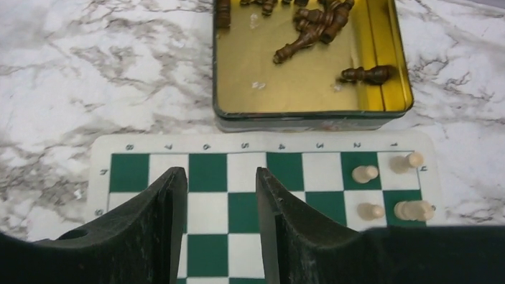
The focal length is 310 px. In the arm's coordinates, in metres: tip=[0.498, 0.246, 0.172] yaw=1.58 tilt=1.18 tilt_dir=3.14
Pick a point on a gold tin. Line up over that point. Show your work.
Gold tin: pixel (255, 53)
Going straight down, the gripper lands at: (223, 202)
Offset right in the picture ≈ 0.033 m
Offset up in the picture ≈ 0.153 m
Picture right, in the arm's axes = (cos(yaw), sin(yaw)) = (cos(1.58), sin(1.58)) = (-0.009, 1.000)
Picture up, in the arm's axes = (-sin(yaw), cos(yaw)) = (-1.000, -0.009)
Move = offset right × picture right + offset up × picture up = 0.033 × (-0.009, 1.000) + 0.153 × (-1.000, -0.009) = (-0.153, 0.032) m
New position = tip + move = (0.498, 0.246) + (-0.153, 0.032) = (0.345, 0.278) m
Distance to move = √((-0.153)² + 0.032²) = 0.156 m
Lined up before the move (within 0.02 m)? 0.156 ≥ 0.02, so no
